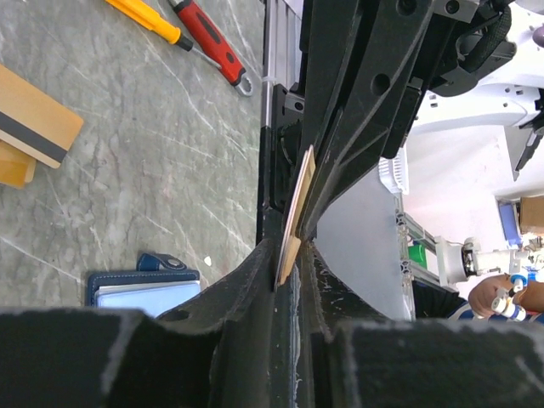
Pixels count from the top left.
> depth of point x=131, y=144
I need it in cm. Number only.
34.2
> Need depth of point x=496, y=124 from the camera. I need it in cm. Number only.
43.5
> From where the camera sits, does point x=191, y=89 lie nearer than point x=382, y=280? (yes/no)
Yes.
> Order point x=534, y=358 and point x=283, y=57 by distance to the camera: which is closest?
point x=534, y=358
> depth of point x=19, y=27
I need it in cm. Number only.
28.9
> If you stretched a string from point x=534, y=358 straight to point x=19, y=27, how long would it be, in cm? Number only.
36.3
